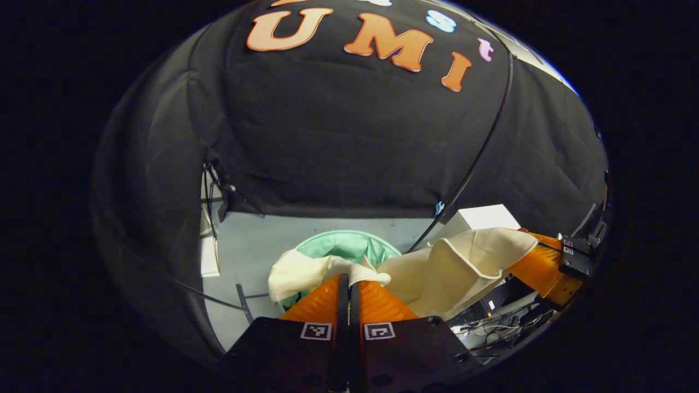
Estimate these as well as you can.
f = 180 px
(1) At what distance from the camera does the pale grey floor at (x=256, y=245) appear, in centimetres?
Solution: 82 cm
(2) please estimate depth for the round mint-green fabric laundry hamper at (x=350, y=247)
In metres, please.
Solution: 0.54 m
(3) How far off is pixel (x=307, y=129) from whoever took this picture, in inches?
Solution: 28 in
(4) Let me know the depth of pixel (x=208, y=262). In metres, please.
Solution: 0.63 m
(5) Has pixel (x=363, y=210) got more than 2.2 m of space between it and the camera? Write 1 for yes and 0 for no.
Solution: 0
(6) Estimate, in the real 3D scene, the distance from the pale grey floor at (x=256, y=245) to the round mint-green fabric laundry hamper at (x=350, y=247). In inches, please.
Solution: 23 in
